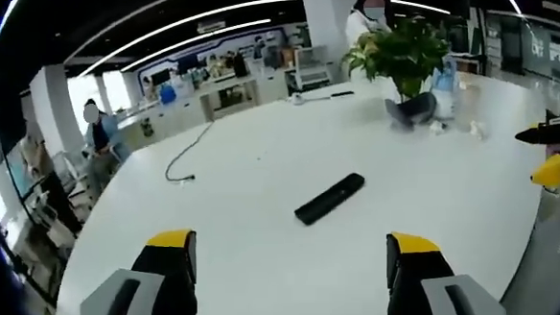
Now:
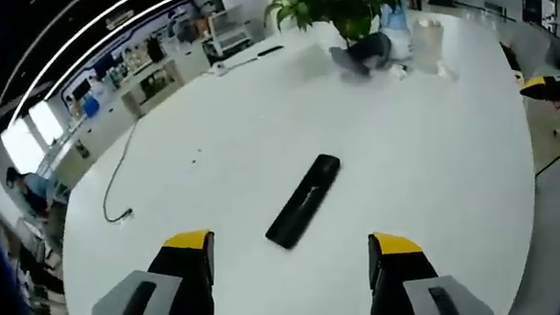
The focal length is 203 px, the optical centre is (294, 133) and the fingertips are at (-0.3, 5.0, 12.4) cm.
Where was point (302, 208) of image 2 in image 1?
[328, 202]
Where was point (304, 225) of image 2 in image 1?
[325, 213]
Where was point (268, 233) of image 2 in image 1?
[297, 210]
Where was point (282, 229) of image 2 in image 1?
[309, 210]
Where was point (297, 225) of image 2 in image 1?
[321, 211]
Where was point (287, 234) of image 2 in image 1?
[310, 214]
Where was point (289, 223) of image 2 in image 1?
[315, 209]
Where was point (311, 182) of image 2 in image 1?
[340, 188]
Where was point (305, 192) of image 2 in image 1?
[334, 193]
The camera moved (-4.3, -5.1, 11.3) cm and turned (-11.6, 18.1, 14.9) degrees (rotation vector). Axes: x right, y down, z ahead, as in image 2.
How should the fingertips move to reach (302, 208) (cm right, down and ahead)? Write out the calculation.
In image 1: (328, 202)
Lens distortion: small
With the camera's turn undone = (328, 202) rotated by (11.6, -18.1, -14.9) degrees = (274, 156)
Parallax in y = 156 - 208 = -52 px
Pixels from centre = 156 - 133 = 23 px
Depth = (focal length * move down - pixels from centre * move ahead) / parallax = (203 * (-5.1) - 23 * 11.3) / (-52) = (-1035.3 - 259.9) / (-52) = -1295.2 / (-52) = 24.9 cm
Right of the camera: about 0.9 cm
Down from the camera: about 9.6 cm
Offset = (right, down, depth) - fingertips = (0.9, 9.6, 24.9) - (-0.3, 5.0, 12.4) = (1.2, 4.6, 12.5) cm
Between the fingers? no
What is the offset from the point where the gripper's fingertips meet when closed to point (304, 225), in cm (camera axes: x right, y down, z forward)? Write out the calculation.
In image 1: (325, 213)
Lens distortion: small
With the camera's turn undone = (325, 213) rotated by (11.6, -18.1, -14.9) degrees = (274, 166)
Parallax in y = 166 - 225 = -59 px
Pixels from centre = 166 - 133 = 33 px
Depth = (focal length * move down - pixels from centre * move ahead) / parallax = (203 * (-5.1) - 33 * 11.3) / (-59) = (-1035.3 - 372.9) / (-59) = -1408.2 / (-59) = 23.9 cm
Right of the camera: about 1.2 cm
Down from the camera: about 11.6 cm
Offset = (right, down, depth) - fingertips = (1.2, 11.6, 23.9) - (-0.3, 5.0, 12.4) = (1.5, 6.6, 11.5) cm
Between the fingers? no
